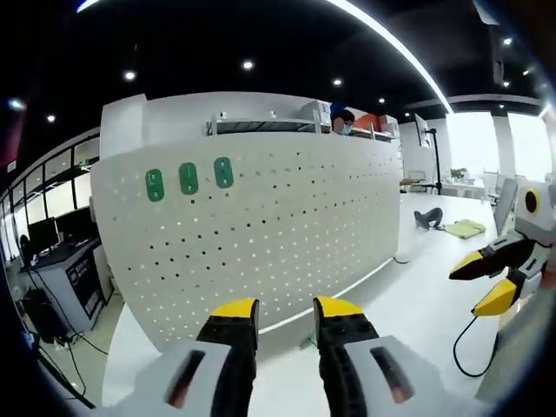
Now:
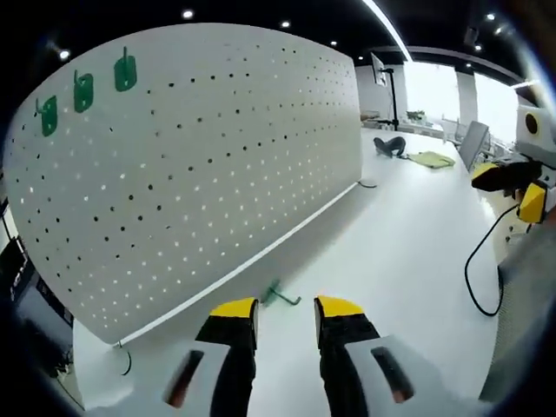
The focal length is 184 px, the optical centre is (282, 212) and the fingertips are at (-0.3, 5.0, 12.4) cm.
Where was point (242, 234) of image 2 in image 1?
[282, 293]
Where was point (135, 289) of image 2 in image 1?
[189, 314]
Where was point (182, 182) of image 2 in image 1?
[243, 248]
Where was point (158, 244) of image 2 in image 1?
[217, 288]
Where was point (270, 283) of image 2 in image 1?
[306, 335]
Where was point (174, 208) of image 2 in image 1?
[234, 265]
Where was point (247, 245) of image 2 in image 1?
[284, 300]
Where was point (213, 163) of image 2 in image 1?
[269, 240]
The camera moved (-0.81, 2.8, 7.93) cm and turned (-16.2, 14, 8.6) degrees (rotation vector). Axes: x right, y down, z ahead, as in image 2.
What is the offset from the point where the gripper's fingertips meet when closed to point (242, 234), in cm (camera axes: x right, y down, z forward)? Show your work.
In image 1: (282, 293)
Lens distortion: small
With the camera's turn undone = (282, 293) rotated by (16.2, -14, -8.6) degrees = (246, 240)
Shift in y = 240 - 234 = 6 px, too small to triangulate
Depth ~ 27.0 cm
Right of the camera = (x - centre x) * depth / focal length = (242 - 282) * 27.0 / 184 = -5.9 cm
Down from the camera = (y - centre y) * depth / focal length = (234 - 212) * 27.0 / 184 = 3.2 cm
Offset = (right, down, depth) - fingertips = (-5.9, 3.2, 27.0) - (-0.3, 5.0, 12.4) = (-5.6, -1.8, 14.6) cm
Between the fingers? no
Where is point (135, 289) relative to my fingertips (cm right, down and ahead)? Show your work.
In image 1: (189, 314)
Lens distortion: too large to triangulate
Depth ~ 16.5 cm
Right of the camera ~ -19.0 cm
Down from the camera ~ 10.0 cm
Offset = (right, down, depth) - fingertips = (-19.0, 10.0, 16.5) - (-0.3, 5.0, 12.4) = (-18.7, 5.0, 4.1) cm
Between the fingers? no
